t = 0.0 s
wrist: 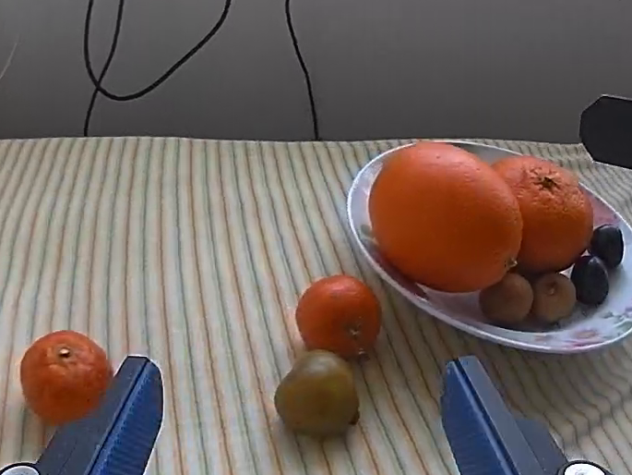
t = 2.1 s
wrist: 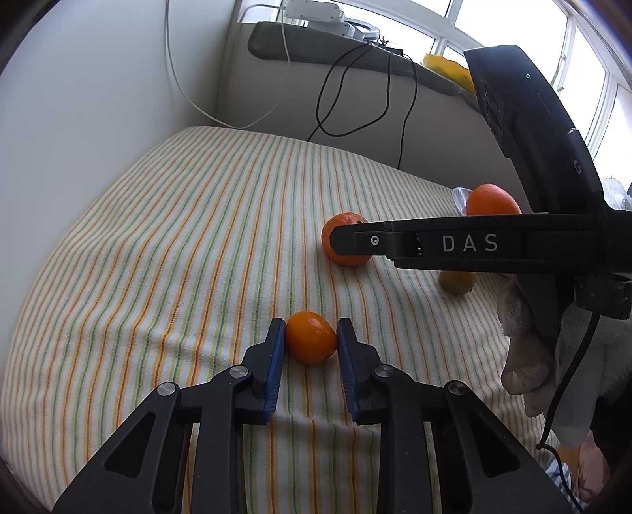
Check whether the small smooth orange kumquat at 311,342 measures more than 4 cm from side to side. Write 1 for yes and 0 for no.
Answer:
0
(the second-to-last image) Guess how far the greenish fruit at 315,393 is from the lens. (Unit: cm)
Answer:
20.9 cm.
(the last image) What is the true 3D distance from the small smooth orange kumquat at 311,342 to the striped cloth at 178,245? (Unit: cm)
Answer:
10.8 cm.
